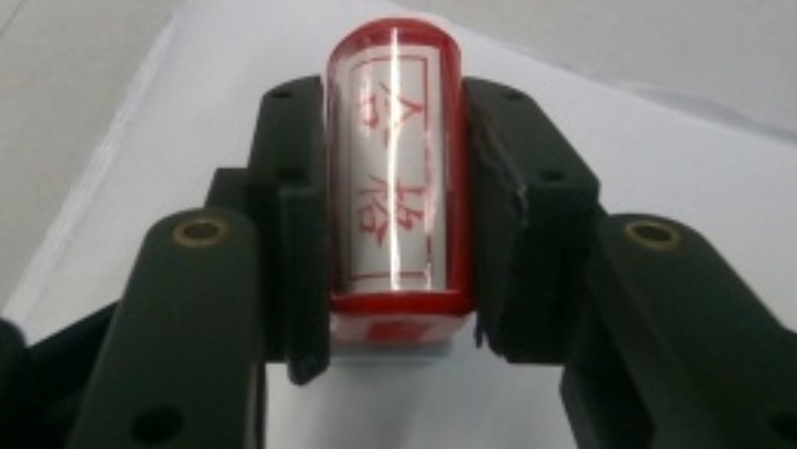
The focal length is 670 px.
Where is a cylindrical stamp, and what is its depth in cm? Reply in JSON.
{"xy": [395, 123], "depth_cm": 10.3}
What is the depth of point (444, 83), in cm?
10.6
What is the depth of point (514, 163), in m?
0.09
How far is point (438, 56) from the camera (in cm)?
10.7
